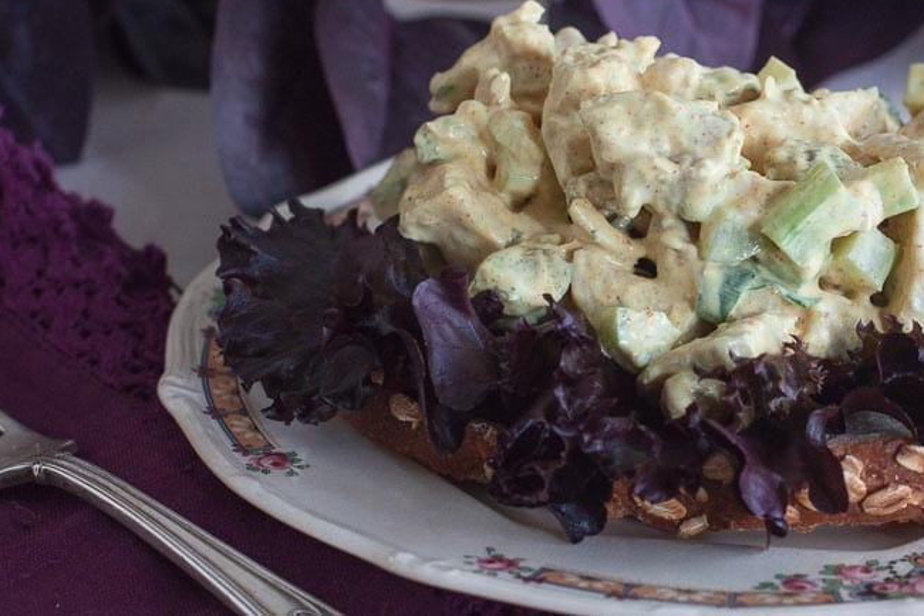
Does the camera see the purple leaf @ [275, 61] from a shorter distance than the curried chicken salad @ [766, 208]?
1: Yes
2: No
2
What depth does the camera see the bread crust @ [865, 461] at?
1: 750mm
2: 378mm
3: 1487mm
2
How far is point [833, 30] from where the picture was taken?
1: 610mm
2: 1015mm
1
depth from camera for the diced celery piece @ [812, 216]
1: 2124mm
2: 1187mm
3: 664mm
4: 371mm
4
